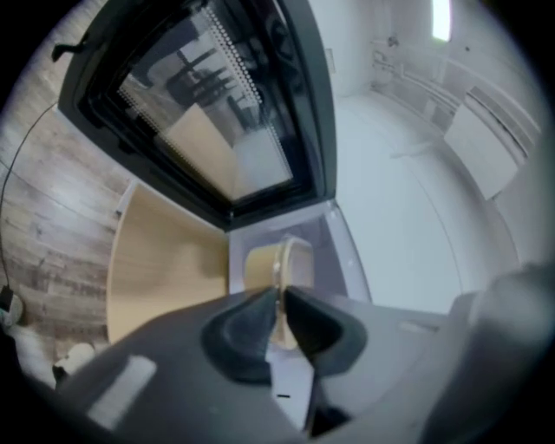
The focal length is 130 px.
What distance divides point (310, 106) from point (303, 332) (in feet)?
0.60

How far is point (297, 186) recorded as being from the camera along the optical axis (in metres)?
0.20

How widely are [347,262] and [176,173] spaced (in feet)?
0.87

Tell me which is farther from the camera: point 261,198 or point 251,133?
point 261,198

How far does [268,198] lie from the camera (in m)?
0.21

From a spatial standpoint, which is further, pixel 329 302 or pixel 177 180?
pixel 177 180

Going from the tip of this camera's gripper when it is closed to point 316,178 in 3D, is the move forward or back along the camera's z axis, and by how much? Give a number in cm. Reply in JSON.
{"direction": "forward", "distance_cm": 6.1}

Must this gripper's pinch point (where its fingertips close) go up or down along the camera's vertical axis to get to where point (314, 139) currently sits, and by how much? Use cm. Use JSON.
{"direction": "up", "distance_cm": 14.0}

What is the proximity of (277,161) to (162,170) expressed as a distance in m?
0.14

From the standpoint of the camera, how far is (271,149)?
0.14 metres

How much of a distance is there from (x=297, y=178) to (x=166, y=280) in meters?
0.23

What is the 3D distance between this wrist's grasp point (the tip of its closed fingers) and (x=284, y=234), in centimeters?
15.0

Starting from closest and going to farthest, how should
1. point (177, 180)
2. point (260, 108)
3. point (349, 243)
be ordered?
point (260, 108) → point (177, 180) → point (349, 243)

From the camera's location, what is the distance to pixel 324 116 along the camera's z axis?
100 millimetres

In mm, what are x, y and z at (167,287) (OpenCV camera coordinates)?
(-149, 89, 133)

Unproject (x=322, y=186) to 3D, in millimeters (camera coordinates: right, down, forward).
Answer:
(64, -53, 186)

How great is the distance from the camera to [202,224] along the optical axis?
0.23 meters

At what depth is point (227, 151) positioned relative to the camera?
0.13m

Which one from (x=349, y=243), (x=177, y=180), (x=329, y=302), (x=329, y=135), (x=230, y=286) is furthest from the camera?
(x=230, y=286)

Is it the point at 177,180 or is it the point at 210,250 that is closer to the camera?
the point at 177,180

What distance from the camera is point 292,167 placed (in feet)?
0.55

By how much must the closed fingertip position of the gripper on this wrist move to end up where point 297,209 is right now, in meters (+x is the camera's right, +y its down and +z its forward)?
(0.026, -0.075, 0.122)

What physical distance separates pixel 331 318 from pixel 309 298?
0.02 metres

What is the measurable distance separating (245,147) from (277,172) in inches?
2.16

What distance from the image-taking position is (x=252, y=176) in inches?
6.83

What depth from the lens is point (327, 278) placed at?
18.9 cm

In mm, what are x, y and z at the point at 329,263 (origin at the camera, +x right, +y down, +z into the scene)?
(82, 67, 197)
